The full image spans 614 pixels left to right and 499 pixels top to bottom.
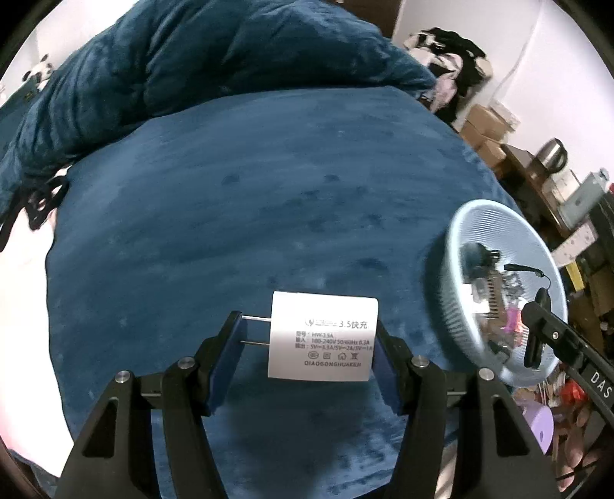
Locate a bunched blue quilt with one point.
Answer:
(184, 65)

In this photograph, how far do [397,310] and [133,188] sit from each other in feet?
1.546

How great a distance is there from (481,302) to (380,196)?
8.46 inches

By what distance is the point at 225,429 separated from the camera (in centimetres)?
17.8

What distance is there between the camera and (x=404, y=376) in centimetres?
6.5

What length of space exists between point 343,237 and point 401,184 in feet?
0.525

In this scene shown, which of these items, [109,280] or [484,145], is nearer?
[109,280]

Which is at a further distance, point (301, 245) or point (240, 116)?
point (240, 116)

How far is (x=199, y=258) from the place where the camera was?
0.279 meters

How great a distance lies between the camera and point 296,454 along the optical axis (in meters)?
0.169

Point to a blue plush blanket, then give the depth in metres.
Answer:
(238, 215), 0.317 metres

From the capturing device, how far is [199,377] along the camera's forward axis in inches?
2.55

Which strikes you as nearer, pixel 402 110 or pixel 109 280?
pixel 109 280

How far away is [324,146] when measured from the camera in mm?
410

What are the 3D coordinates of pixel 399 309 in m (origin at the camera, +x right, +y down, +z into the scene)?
(0.107, 0.069, 0.254)

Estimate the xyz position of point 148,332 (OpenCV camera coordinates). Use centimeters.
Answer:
(-18.7, 9.7, 22.2)

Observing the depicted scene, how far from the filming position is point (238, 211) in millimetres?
321

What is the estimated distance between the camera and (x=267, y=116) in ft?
1.529

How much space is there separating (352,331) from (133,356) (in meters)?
0.266

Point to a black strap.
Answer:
[42,200]
